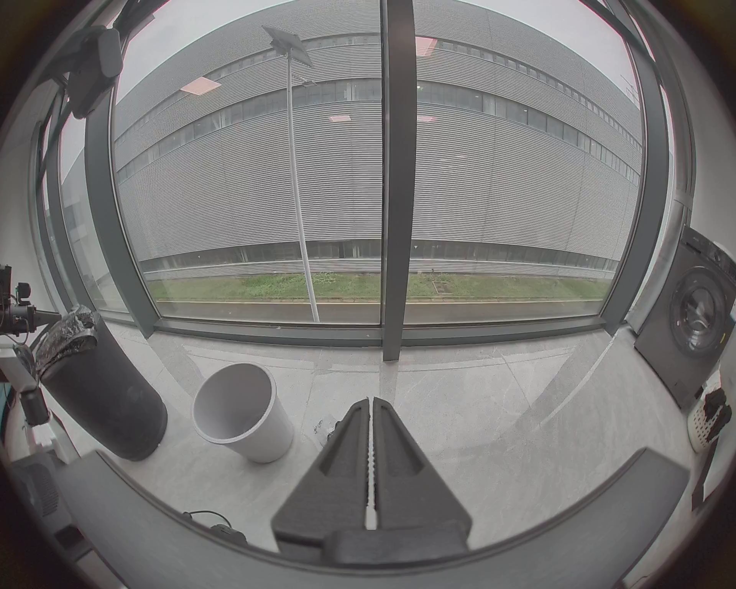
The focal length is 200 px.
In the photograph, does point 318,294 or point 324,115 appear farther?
point 318,294

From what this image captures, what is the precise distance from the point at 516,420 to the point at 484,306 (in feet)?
1.657

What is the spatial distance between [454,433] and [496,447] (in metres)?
0.146

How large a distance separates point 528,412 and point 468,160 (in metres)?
0.887

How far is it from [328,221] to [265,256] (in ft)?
0.970

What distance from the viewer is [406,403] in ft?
1.972

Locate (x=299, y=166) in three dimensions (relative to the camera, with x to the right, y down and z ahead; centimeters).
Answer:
(-22.1, -42.0, 56.0)

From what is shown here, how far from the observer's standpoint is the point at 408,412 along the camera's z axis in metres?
0.574

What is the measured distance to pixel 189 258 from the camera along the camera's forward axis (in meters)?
0.722

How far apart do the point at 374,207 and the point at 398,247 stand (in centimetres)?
20.3

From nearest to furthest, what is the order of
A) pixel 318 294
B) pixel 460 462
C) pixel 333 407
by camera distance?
1. pixel 460 462
2. pixel 333 407
3. pixel 318 294

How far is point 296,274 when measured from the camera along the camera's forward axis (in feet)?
2.515

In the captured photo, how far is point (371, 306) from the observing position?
2.743 ft

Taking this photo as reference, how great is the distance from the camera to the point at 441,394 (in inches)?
24.29

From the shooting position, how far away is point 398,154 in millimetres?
413

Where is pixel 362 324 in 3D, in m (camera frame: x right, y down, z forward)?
(-0.019, 0.131, 0.866)

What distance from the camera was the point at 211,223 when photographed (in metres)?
0.646

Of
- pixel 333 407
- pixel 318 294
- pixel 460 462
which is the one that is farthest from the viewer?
pixel 318 294

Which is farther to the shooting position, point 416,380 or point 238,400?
point 416,380

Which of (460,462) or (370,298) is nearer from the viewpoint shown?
(460,462)

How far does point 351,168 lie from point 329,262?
34.1cm

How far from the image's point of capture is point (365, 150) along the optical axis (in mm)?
535

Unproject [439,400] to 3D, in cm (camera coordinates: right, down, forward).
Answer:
(24.7, 35.4, 60.0)
